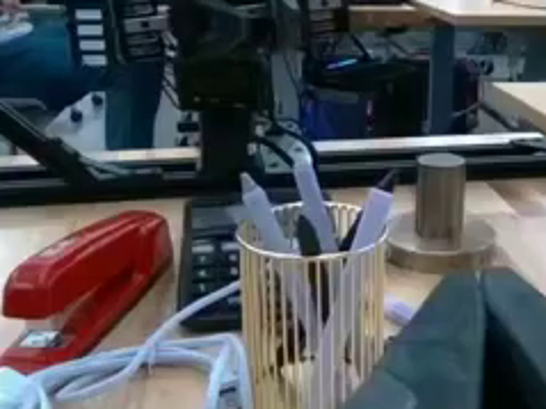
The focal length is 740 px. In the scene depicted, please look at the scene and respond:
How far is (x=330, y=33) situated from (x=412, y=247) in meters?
0.187

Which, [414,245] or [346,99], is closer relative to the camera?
[414,245]

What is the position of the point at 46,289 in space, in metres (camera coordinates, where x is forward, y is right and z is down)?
(0.456, -0.126, 0.048)

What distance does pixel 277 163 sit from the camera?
0.776 m

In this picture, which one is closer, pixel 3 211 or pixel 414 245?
pixel 414 245

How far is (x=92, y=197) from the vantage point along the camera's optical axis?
76.9cm

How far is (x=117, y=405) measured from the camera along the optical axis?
1.412 ft

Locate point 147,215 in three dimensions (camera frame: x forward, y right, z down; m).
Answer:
(0.579, -0.090, 0.008)

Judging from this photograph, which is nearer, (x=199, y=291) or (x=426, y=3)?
(x=199, y=291)

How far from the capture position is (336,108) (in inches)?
111.36

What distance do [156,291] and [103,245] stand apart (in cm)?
6.3

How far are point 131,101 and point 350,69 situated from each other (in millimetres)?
856

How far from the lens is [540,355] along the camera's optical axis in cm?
7.5

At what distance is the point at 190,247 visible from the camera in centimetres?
57.2

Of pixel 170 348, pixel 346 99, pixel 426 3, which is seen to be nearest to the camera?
pixel 170 348

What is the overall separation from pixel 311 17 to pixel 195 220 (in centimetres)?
18.4

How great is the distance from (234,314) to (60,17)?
233.4 cm

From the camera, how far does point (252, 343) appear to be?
15.54 inches

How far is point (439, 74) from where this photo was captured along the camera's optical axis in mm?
3207

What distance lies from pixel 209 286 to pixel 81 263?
0.086m

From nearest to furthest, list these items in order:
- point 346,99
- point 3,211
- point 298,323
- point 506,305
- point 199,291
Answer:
point 506,305 < point 298,323 < point 199,291 < point 3,211 < point 346,99

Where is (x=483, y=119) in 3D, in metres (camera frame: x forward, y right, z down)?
(3.659, 1.065, -0.429)

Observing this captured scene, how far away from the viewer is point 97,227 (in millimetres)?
540
